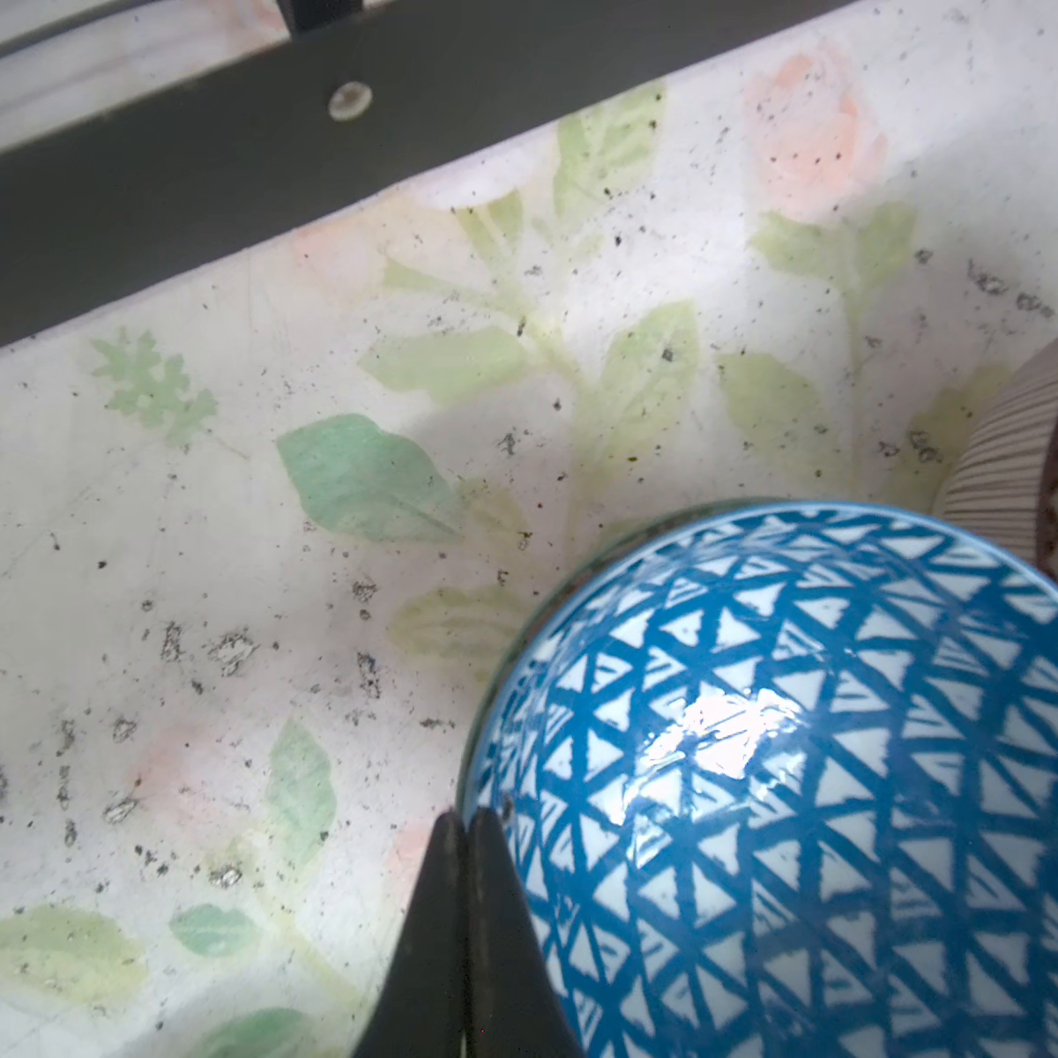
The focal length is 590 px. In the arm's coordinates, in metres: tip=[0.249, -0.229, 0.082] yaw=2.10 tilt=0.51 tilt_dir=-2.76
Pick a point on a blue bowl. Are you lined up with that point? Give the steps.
Blue bowl: pixel (822, 762)
Where the gripper would land: (443, 716)
Gap right in the picture ≈ 0.087 m
Gap up in the picture ≈ -0.003 m
Picture right, in the arm's axes = (cos(yaw), sin(yaw)) = (cos(2.10), sin(2.10)) = (-0.505, 0.863)
Picture up, in the arm's axes = (-sin(yaw), cos(yaw)) = (-0.863, -0.505)
Move = gap right × picture right + gap up × picture up = 0.087 × (-0.505, 0.863) + (-0.003) × (-0.863, -0.505) = (-0.041, 0.077) m
Target = tip + move = (0.249, -0.229) + (-0.041, 0.077) = (0.208, -0.152) m
Length of the move = √((-0.041)² + 0.077²) = 0.087 m
Lined up (within 0.02 m)? 0.087 ≥ 0.02, so no
